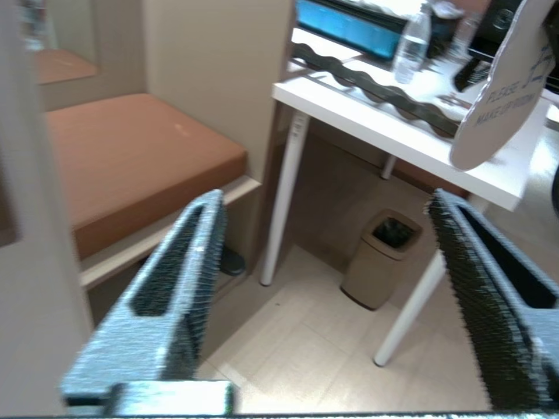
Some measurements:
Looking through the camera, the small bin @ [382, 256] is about 1.200 m away.
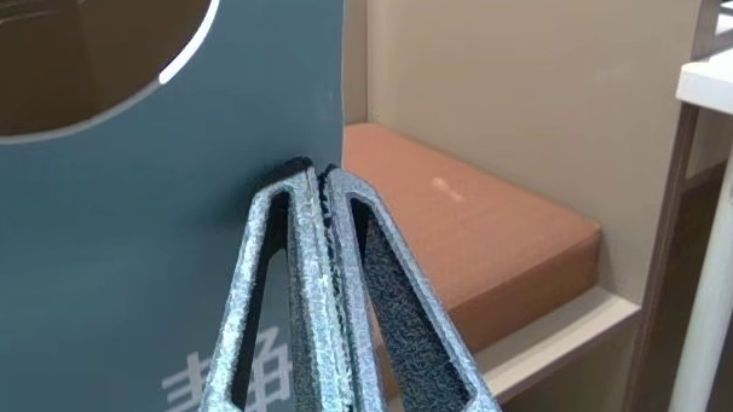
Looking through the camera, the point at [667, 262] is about 0.973 m away.
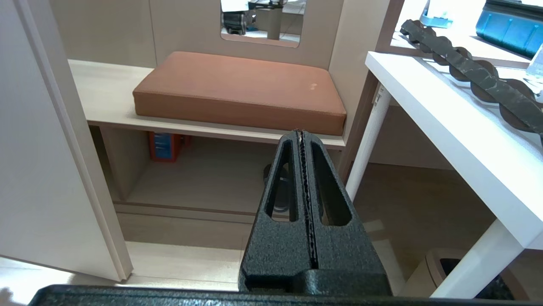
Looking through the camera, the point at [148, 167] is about 1.204 m away.
